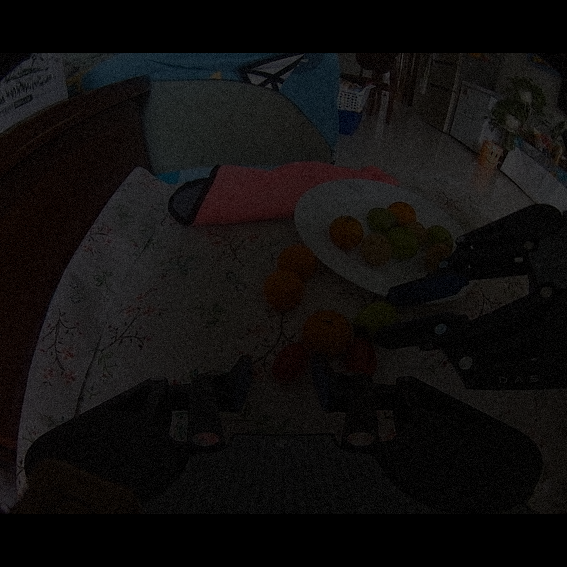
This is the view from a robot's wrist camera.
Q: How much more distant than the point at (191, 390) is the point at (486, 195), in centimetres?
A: Approx. 117.0 cm
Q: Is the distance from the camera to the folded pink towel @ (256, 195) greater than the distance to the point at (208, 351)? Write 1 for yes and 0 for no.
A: 1
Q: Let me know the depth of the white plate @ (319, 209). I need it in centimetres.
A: Approx. 27.3 cm
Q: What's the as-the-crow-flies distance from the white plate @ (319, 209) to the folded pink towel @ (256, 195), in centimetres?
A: Approx. 7.0 cm
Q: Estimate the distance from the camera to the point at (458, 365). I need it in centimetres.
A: Approx. 10.5 cm
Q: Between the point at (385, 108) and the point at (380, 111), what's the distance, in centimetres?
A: Approx. 18.9 cm
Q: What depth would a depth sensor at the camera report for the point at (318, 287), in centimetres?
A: Approx. 21.6 cm
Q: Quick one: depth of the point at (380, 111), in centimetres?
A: Approx. 210.9 cm
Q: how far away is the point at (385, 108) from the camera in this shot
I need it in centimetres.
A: Approx. 194.4 cm
